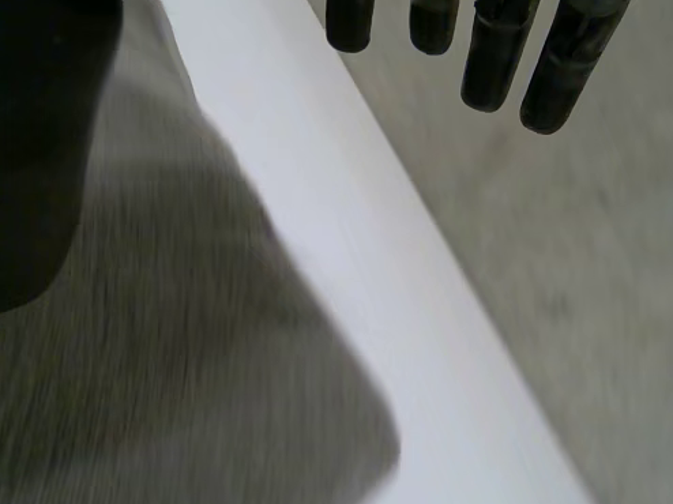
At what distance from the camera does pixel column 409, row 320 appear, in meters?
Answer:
0.447 m.
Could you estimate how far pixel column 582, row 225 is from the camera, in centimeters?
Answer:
56.5 cm.
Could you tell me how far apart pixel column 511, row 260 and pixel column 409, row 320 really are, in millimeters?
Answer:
211 mm.
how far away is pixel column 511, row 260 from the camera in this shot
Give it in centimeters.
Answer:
60.2 cm.
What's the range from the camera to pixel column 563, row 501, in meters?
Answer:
0.503 m.
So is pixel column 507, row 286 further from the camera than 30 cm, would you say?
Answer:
Yes.
